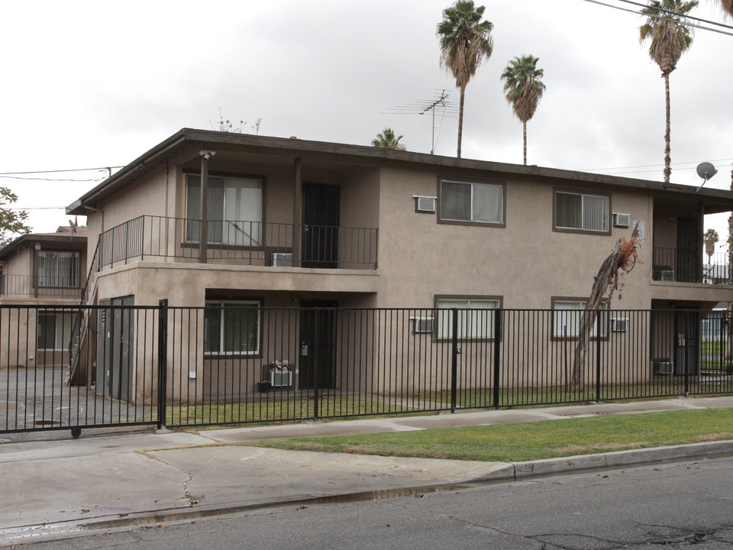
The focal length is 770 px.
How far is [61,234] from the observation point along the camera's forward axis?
1325 inches

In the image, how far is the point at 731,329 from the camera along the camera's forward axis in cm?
1857

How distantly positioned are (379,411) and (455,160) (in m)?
7.47

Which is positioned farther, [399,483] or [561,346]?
[561,346]

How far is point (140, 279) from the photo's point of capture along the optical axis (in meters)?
16.1

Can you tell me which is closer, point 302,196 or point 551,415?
point 551,415

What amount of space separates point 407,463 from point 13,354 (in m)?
26.4

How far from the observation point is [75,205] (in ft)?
83.7

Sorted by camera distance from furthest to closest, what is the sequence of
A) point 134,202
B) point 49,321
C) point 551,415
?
point 49,321
point 134,202
point 551,415

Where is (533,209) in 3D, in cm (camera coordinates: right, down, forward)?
(447, -175, 2055)

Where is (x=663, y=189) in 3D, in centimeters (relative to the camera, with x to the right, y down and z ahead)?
(848, -246, 2184)

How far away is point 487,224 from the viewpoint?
19.9 meters

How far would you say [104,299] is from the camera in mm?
19317

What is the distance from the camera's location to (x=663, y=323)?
24.2 meters

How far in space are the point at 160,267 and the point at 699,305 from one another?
56.3 feet

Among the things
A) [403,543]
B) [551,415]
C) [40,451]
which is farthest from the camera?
[551,415]

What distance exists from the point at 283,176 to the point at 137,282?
4.97m

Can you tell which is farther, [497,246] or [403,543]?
[497,246]

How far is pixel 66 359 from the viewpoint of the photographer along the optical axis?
2877cm

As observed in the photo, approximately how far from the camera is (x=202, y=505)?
7501 mm

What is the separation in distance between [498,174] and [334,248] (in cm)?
469

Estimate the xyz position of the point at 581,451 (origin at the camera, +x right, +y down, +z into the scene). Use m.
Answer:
(2.85, 2.33, 10.16)

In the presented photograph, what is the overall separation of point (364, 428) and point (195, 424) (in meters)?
2.68
